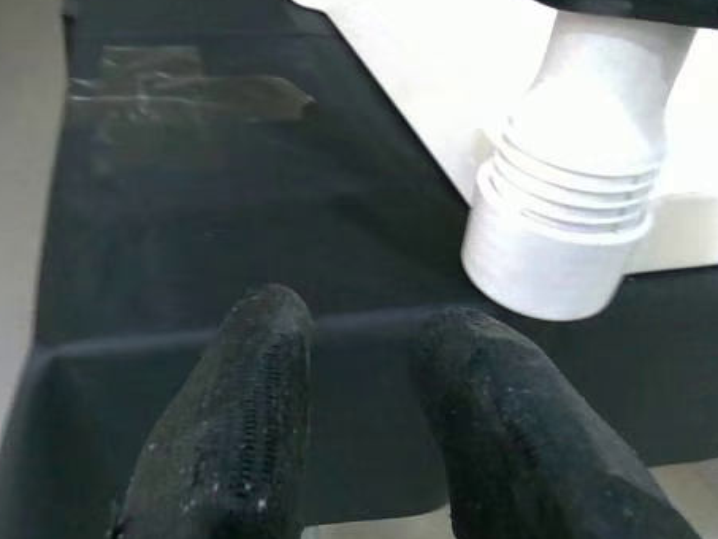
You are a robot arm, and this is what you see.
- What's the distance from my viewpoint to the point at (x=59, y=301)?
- The camera is 228 mm from the point at (x=59, y=301).
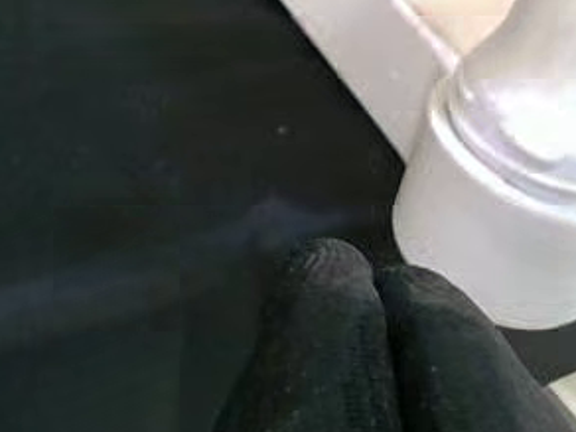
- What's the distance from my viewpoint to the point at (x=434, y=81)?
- The camera is 195 mm from the point at (x=434, y=81).
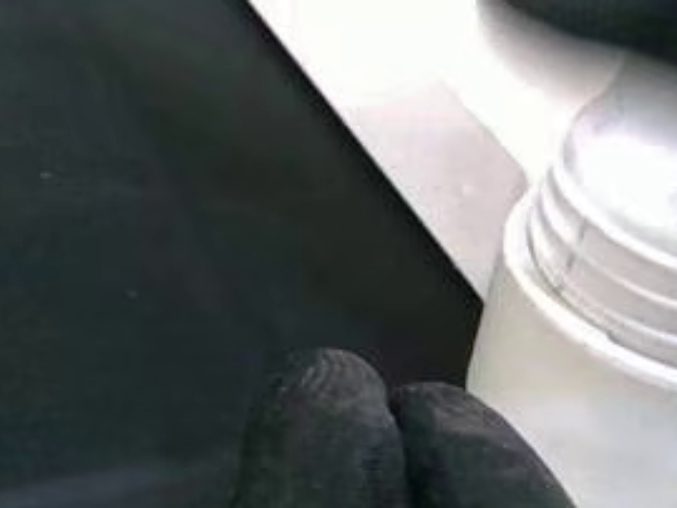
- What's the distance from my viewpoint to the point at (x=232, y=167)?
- The camera is 273 mm from the point at (x=232, y=167).
